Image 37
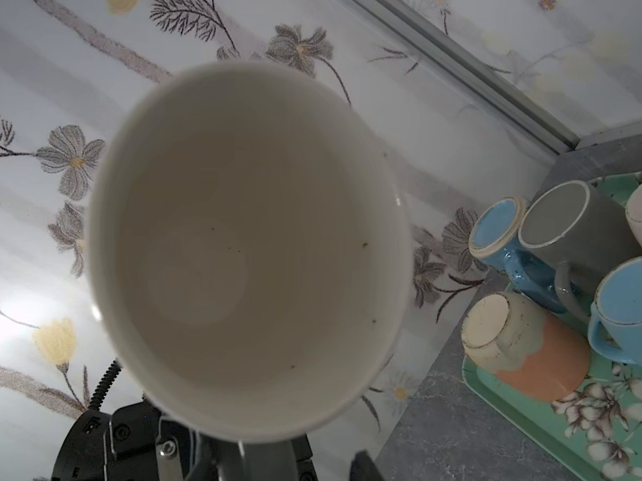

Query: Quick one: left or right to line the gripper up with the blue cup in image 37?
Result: right
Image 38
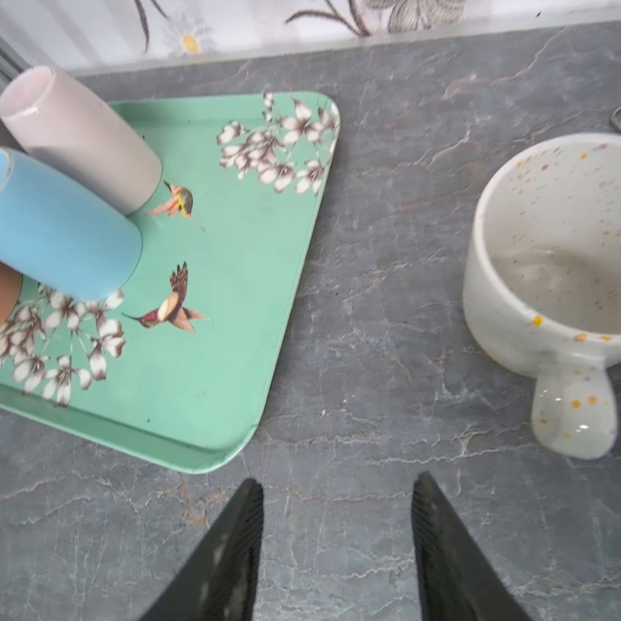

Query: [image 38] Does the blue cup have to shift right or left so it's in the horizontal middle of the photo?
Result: right
